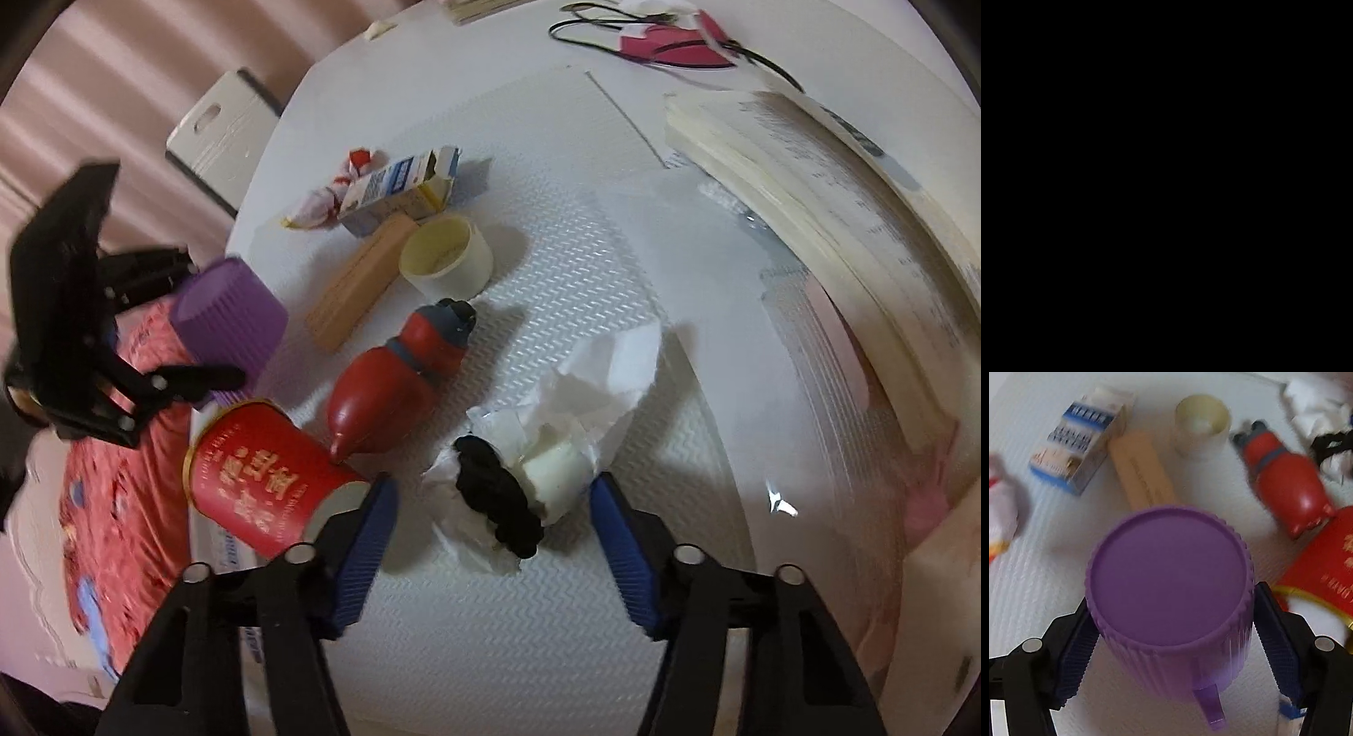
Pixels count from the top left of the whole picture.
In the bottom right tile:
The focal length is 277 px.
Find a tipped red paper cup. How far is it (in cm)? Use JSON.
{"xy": [1345, 571], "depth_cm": 11.7}
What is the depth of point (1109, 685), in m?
0.145
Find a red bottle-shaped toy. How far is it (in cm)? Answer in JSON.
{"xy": [1286, 481], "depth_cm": 15.7}
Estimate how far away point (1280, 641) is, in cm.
8.0
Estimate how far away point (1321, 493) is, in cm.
15.6
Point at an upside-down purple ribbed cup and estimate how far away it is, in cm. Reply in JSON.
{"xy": [1172, 599], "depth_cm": 7.8}
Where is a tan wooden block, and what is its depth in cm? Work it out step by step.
Location: (1143, 473)
Opposite edges: (1119, 480), (1161, 463)
Size in the image = √((1161 − 1119)² + (480 − 463)²) = 45 px
True size ≈ 2.9 cm
Distance = focal length × true size ÷ size in the image = 277 × 2.9 ÷ 45 = 17.9 cm
